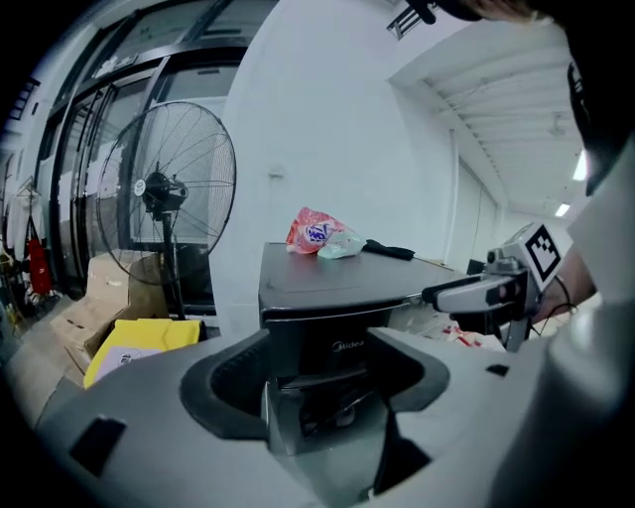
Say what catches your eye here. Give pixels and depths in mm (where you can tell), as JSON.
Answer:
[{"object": "logo", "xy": [342, 346], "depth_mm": 162}, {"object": "drawer", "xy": [321, 380]}]

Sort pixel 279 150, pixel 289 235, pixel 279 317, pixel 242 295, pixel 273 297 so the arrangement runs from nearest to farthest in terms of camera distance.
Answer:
pixel 279 317 < pixel 273 297 < pixel 289 235 < pixel 279 150 < pixel 242 295

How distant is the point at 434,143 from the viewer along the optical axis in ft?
3.775

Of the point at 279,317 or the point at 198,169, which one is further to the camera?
the point at 198,169

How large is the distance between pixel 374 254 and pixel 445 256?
1647mm

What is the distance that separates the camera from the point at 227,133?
1.366ft

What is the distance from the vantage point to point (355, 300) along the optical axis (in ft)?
0.627

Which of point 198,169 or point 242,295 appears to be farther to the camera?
point 242,295

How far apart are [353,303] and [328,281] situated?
0.078 metres

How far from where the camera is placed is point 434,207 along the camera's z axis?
1311mm

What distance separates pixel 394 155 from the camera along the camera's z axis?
39.95 inches

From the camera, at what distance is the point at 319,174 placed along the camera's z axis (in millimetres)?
879

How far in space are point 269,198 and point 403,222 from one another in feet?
3.593

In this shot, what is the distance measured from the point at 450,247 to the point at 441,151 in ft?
4.240

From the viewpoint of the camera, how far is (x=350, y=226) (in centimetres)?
102.9

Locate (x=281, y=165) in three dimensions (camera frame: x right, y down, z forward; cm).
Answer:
(-22.1, -52.7, 79.4)

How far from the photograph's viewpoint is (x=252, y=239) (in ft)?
2.755

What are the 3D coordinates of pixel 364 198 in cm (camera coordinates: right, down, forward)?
(33.2, -39.9, 101.6)
